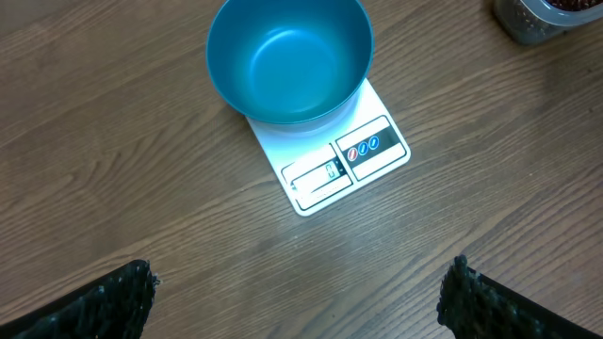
Prompt: What's the approach-axis offset to the white scale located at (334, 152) from the fingertips? Use cm.
Response: 26.2

Prompt: In this picture, the white scale is left of the gripper or right?
Response: right

Prompt: Please report the distance between the lens and the blue bowl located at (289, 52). Use cm.
Response: 37.0

Prompt: Which side of the fingers is the blue bowl on, and how far over? Use cm.
Response: left by 1.6

